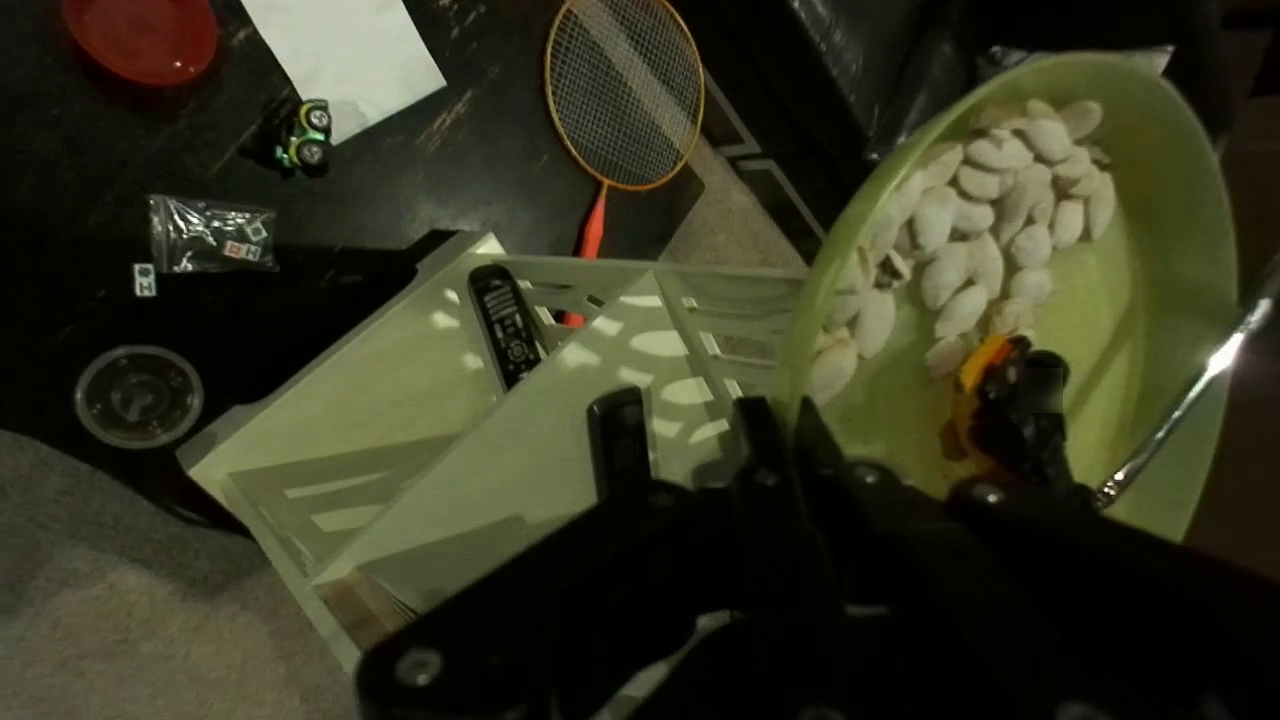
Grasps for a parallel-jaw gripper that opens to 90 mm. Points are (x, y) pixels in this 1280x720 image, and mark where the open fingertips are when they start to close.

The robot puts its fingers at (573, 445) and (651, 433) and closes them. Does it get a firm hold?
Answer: Yes

